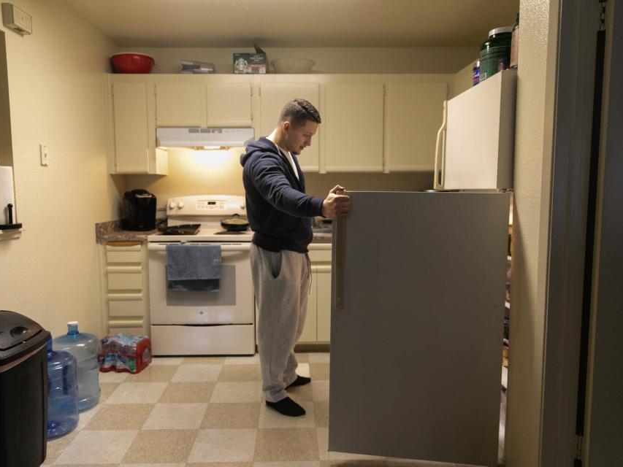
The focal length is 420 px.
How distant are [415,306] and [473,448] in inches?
23.1

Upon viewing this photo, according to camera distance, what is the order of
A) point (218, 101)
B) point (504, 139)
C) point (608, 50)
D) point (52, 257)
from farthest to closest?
point (218, 101) → point (52, 257) → point (504, 139) → point (608, 50)

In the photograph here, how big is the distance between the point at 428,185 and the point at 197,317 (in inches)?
82.1

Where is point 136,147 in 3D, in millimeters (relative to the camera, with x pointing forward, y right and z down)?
(3062, -1293, -638)

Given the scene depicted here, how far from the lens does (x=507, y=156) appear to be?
4.95 ft

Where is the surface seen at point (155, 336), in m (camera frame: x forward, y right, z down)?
(2.84, -1.06, 0.70)

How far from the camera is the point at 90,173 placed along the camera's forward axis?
9.09ft

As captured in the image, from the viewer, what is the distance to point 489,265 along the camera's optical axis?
4.99 ft

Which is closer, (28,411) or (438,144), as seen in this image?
(28,411)

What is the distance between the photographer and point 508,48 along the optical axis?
5.36ft

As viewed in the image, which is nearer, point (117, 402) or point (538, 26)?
point (538, 26)

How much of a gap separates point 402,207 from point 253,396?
4.67 ft

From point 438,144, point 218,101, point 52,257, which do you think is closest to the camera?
point 438,144

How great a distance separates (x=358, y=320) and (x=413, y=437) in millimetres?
497

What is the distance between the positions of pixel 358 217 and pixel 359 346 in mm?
481

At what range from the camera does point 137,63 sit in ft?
10.0

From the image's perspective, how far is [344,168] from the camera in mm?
3158

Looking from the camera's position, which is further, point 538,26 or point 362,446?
point 362,446

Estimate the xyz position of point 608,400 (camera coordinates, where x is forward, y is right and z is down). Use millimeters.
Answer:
(1299, 903, 507)

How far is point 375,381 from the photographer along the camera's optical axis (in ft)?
5.17

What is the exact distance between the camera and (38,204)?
2188 millimetres

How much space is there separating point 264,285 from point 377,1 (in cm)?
185

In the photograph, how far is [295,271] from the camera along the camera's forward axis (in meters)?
2.01
